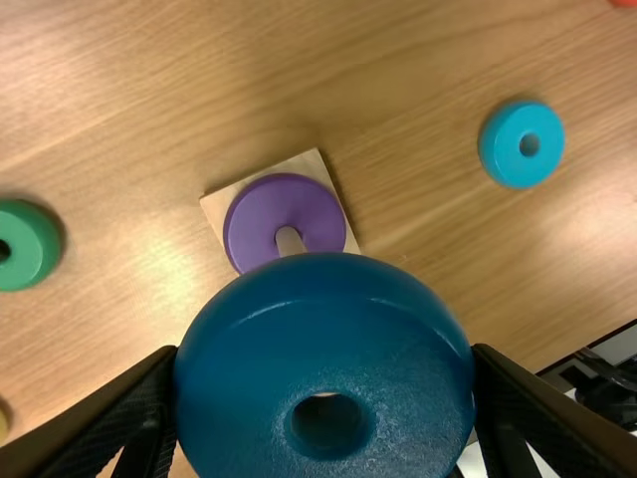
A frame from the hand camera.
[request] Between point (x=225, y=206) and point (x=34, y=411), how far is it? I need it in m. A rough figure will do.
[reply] 0.21 metres.
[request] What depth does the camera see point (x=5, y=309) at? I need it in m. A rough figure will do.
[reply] 0.26 metres.
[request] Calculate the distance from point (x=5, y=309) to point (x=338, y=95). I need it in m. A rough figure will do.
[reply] 0.27 metres.
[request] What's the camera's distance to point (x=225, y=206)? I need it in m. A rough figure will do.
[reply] 0.25 metres.
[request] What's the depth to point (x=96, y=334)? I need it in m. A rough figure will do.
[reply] 0.27 metres.
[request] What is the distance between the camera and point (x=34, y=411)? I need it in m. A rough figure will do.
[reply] 0.28 metres.
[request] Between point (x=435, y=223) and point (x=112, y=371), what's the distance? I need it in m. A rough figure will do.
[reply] 0.26 metres.
